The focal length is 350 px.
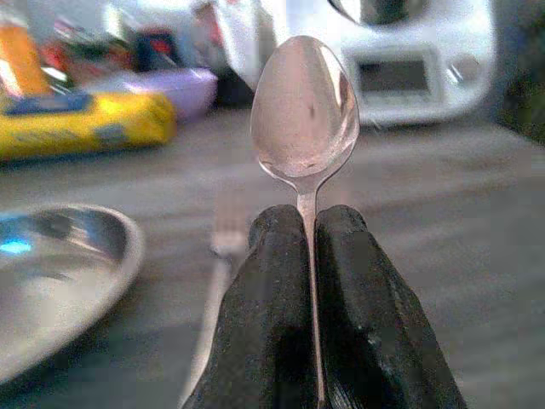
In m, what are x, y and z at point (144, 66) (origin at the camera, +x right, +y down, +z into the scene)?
(-0.224, -0.235, 0.603)

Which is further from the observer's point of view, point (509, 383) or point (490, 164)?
point (490, 164)

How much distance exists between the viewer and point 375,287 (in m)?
0.063

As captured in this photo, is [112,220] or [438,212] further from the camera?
[438,212]

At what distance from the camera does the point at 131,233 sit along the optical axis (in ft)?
0.678

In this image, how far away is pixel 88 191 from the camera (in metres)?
0.334

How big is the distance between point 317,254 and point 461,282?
0.153 meters

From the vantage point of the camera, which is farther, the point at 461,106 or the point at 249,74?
the point at 249,74

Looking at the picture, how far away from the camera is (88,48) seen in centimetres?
53.2

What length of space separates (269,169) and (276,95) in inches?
1.09

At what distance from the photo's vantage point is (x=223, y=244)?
23.9cm

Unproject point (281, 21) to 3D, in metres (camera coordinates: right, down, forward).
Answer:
(0.012, -0.240, 0.464)

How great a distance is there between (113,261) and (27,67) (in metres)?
0.451

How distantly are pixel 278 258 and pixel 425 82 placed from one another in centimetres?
43.6

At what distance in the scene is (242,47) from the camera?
598 millimetres

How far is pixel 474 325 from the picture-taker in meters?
0.171

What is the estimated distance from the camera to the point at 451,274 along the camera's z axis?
20.3 cm
